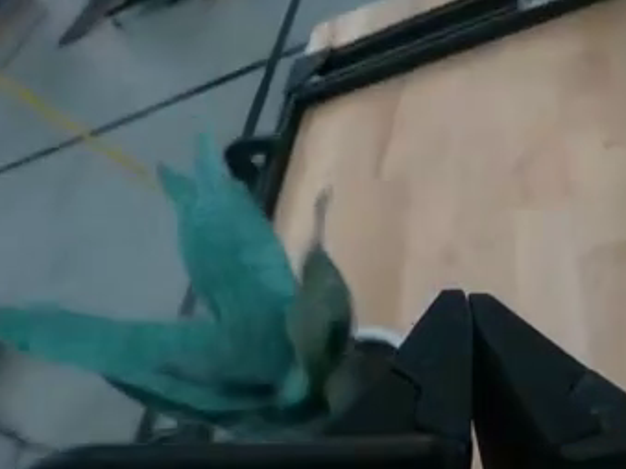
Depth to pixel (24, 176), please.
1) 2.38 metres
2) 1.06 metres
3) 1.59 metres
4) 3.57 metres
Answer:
4
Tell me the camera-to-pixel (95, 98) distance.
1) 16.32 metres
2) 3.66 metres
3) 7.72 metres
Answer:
2
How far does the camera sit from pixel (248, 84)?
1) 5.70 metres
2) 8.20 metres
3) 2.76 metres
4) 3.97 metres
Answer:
3
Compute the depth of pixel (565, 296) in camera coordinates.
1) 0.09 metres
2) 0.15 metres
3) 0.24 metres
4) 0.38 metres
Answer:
4
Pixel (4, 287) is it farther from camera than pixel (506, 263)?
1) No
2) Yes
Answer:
2
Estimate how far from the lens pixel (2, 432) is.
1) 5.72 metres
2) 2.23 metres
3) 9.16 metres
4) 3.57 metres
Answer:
2
